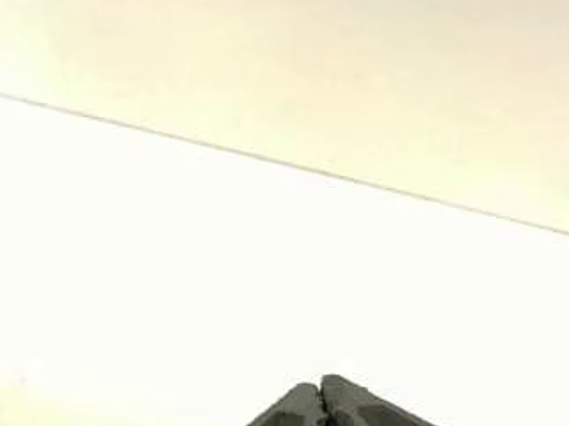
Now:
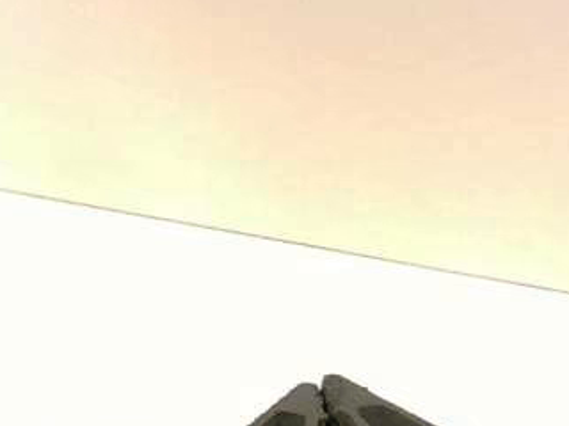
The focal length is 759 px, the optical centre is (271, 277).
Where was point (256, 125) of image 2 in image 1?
[284, 38]
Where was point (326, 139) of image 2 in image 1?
[360, 58]
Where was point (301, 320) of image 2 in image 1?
[318, 256]
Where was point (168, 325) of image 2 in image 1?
[173, 253]
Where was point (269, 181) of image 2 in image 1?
[292, 103]
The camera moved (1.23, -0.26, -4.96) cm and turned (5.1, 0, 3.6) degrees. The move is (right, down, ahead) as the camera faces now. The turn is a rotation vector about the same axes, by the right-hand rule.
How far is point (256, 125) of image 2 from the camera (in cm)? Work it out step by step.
In image 1: (284, 38)
Lens distortion: small
With the camera's turn undone = (284, 38) rotated by (-5.1, 0, -3.6) degrees = (271, 110)
Shift in x = 271 - 256 = 15 px
Pixels from centre = 271 - 271 = 0 px
Depth = (focal length × move right - pixels from centre × move ahead) / shift = (759 × 1.23 - 0 × (-4.96)) / 15 = (933.57 - 0) / 15 = 933.57 / 15 = 62.2 cm
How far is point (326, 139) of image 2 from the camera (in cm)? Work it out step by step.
In image 1: (360, 58)
Lens distortion: small
With the camera's turn undone = (360, 58) rotated by (-5.1, 0, -3.6) degrees = (347, 124)
Shift in x = 347 - 326 = 21 px
Pixels from centre = 347 - 271 = 76 px
Depth = (focal length × move right - pixels from centre × move ahead) / shift = (759 × 1.23 - 76 × (-4.96)) / 21 = (933.57 - (-376.96)) / 21 = 1310.53 / 21 = 62.4 cm
